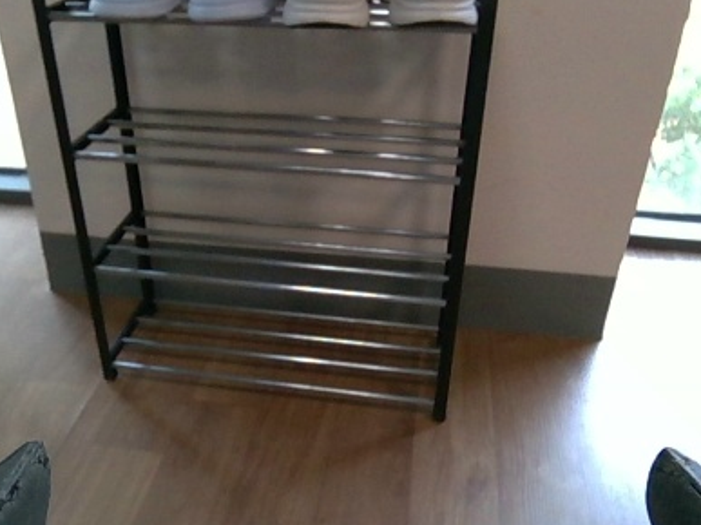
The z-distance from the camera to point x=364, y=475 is 904 mm.
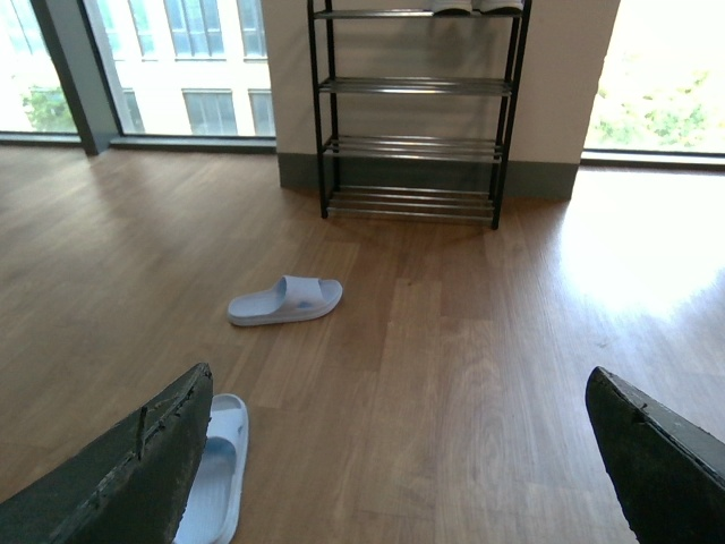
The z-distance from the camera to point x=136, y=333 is 889 mm.
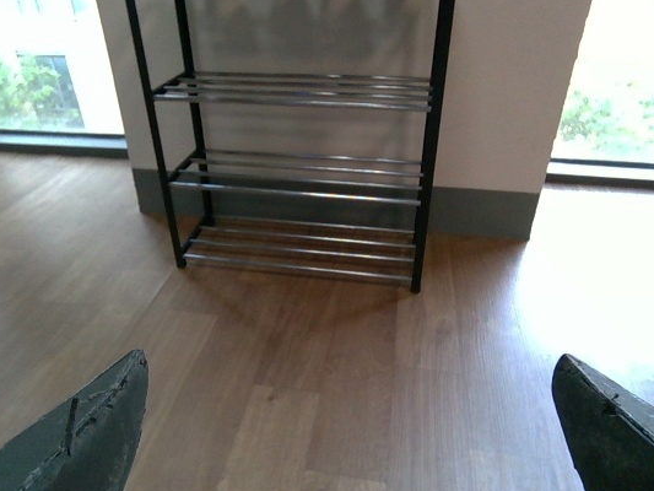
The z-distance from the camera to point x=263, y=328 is 878 mm.
